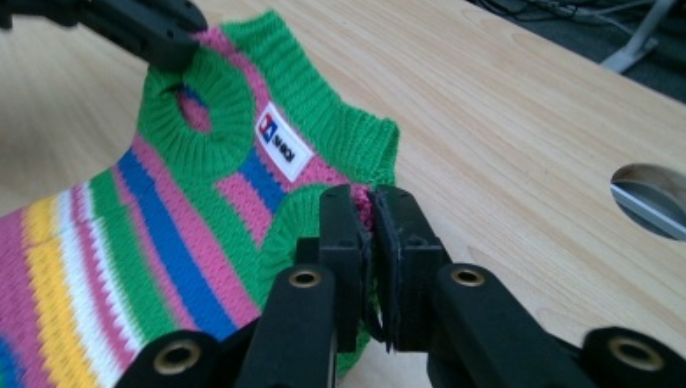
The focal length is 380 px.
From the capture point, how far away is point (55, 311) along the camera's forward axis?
162 mm

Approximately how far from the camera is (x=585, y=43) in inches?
47.72

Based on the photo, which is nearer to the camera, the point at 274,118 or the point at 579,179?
the point at 274,118

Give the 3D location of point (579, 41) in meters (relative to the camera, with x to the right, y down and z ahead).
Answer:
(0.751, -0.485, 1.217)

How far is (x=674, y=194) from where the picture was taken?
8.57 inches

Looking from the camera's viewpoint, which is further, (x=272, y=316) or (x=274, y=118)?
(x=274, y=118)

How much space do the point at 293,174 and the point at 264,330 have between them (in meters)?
0.099

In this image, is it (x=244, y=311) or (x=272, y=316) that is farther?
(x=244, y=311)

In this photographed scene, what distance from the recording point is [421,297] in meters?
0.076

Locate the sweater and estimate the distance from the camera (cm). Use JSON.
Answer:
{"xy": [225, 199], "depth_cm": 17.2}

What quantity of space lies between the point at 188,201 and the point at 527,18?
1.452 m

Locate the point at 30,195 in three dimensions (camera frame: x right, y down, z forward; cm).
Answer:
(-17.5, 0.1, 20.7)

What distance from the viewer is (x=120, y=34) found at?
154 mm

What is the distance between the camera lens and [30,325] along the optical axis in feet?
0.520

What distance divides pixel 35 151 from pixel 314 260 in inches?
9.32

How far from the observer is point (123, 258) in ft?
0.573

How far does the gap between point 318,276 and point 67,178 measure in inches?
8.42

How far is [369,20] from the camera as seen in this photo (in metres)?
0.306
